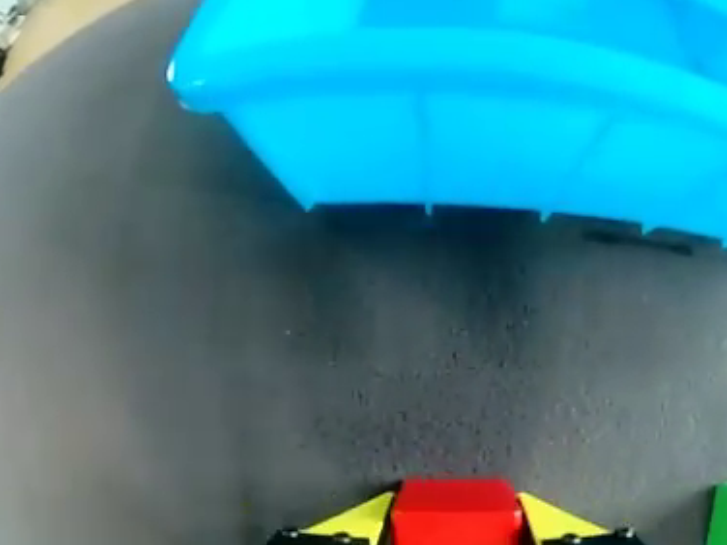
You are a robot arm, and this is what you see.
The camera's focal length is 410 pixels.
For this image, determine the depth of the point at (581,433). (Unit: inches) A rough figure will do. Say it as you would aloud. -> four inches
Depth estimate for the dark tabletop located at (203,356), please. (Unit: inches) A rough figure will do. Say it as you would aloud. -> five inches
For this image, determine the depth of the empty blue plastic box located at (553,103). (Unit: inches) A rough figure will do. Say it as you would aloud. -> two inches
